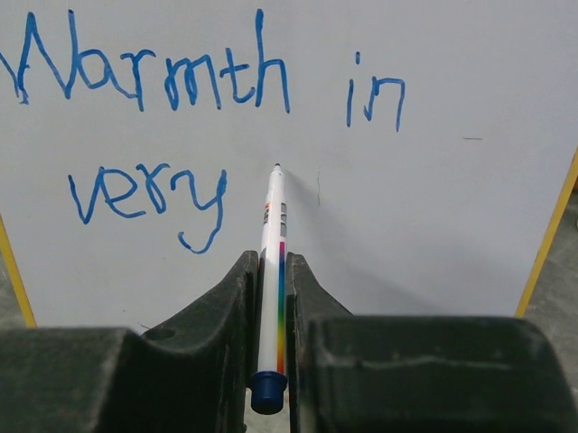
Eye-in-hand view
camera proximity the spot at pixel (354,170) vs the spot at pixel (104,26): The spot at pixel (104,26)
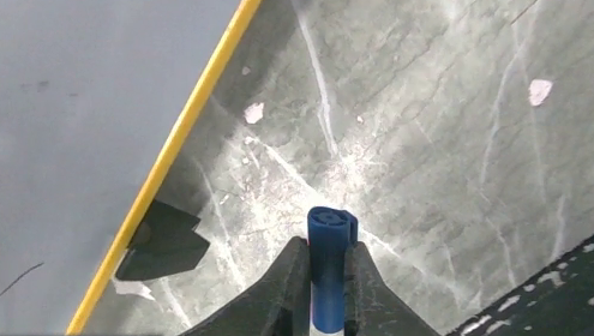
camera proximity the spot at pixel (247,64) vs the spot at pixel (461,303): The spot at pixel (247,64)
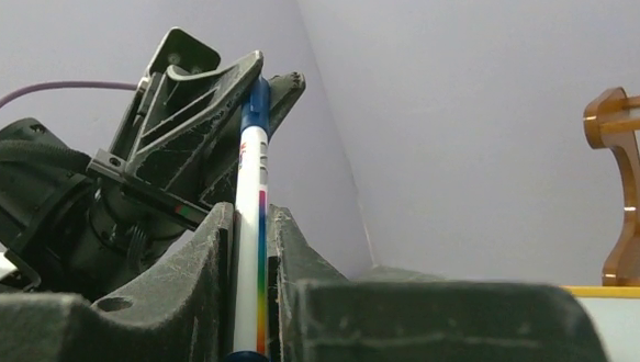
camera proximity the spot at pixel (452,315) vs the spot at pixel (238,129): The spot at pixel (452,315)
